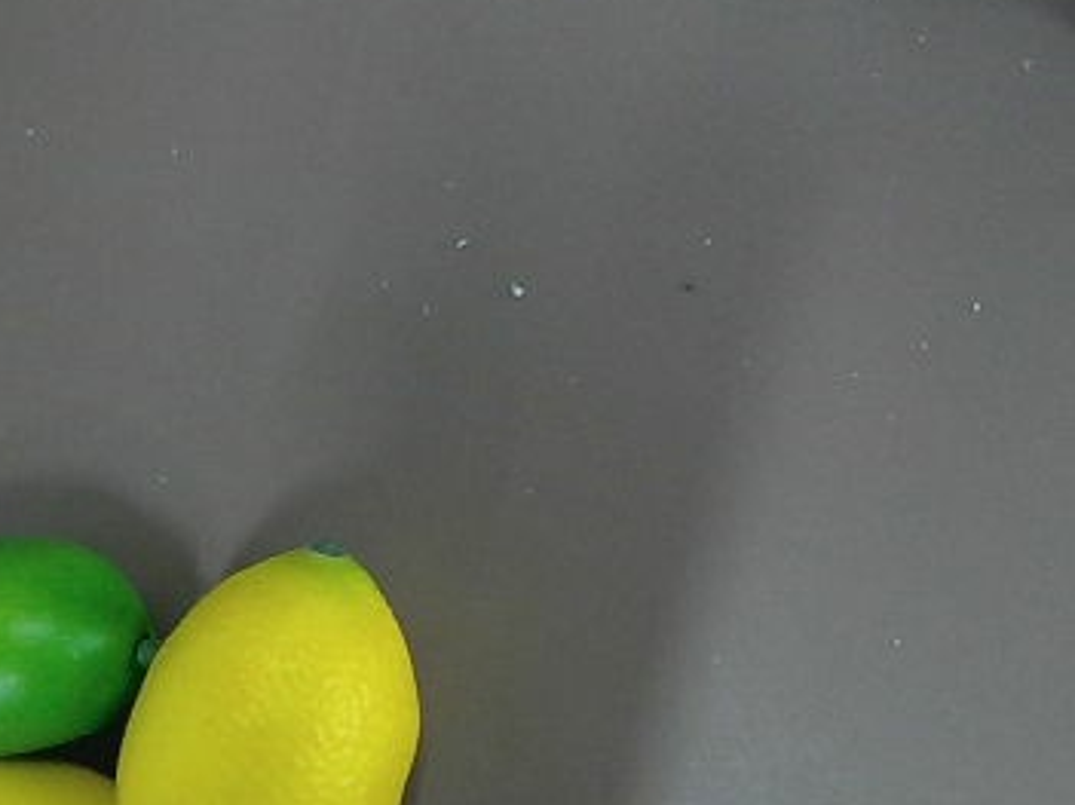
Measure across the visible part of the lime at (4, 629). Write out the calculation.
Real size ≈ 5.1 cm
Endpoints: (4, 540), (4, 754)
Size in the image = 754 - 540 = 214 px
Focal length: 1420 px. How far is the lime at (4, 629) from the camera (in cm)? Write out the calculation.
Distance from the camera = focal length × real size / size in the image = 1420 × 5.1 / 214 = 33.8 cm
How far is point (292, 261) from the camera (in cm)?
37.7
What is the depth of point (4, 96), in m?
0.39
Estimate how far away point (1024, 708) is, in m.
0.36
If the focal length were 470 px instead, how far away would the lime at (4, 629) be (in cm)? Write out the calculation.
Distance from the camera = focal length × real size / size in the image = 470 × 5.1 / 214 = 11.2 cm
